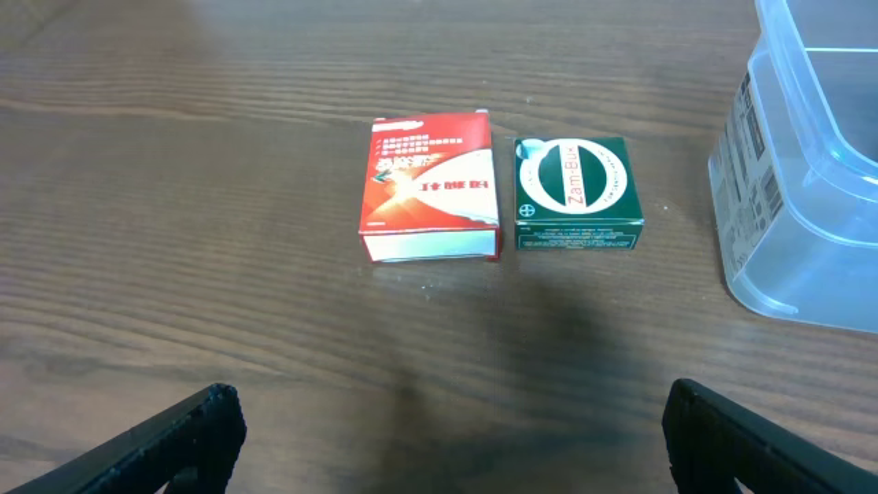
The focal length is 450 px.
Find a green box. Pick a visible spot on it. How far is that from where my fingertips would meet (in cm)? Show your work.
Where the fingertips would meet: pixel (437, 405), depth ≈ 9.5 cm
Green box: pixel (578, 203), depth ≈ 22.6 cm
Forward = object depth - fingertip depth = 22.6 - 9.5 = 13.1 cm
Right of the fingertips ≈ 7.0 cm
Down from the fingertips ≈ -5.6 cm
Straight-line distance = √(forward² + right² + down²) = √(13.1² + 7.0² + (-5.6)²) = 15.9 cm
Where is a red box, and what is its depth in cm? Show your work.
Position in the image: (431, 218)
Opposite edges: (365, 189), (494, 184)
Apparent size = √((494 - 365)² + (189 - 184)²) = 129 px
Actual size ≈ 6.9 cm
Depth = focal length · actual size / apparent size = 450 · 6.9 / 129 = 24.1 cm
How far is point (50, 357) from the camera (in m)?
0.234
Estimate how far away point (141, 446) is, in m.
0.067
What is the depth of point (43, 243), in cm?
28.3
